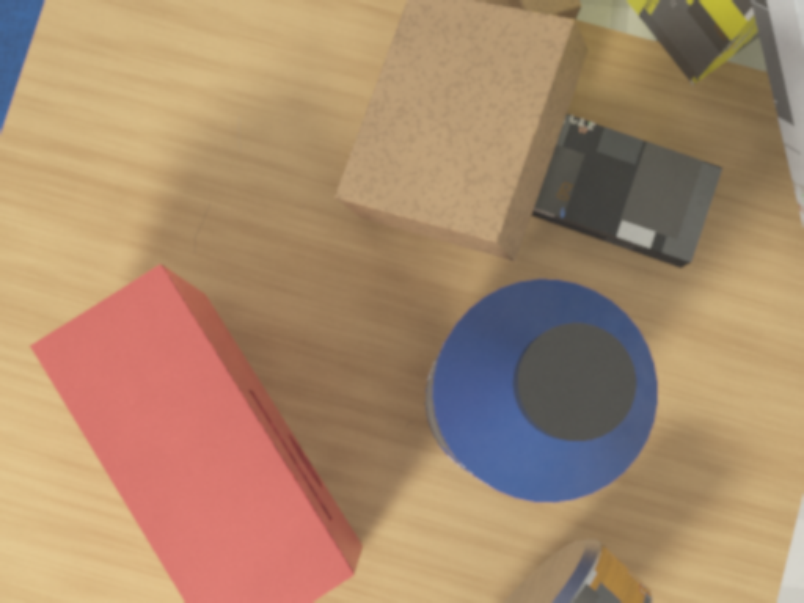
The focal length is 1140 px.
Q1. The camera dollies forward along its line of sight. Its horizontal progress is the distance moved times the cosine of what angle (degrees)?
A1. 84 degrees

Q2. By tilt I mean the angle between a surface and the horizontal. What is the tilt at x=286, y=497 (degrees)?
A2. 0 degrees

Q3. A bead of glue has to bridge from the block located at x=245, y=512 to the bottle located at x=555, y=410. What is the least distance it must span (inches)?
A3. 2.0 inches

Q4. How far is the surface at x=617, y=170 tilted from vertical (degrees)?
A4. 90 degrees

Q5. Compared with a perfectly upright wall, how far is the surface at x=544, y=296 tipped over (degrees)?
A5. 28 degrees

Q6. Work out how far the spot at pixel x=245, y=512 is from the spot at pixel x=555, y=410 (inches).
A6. 5.8 inches

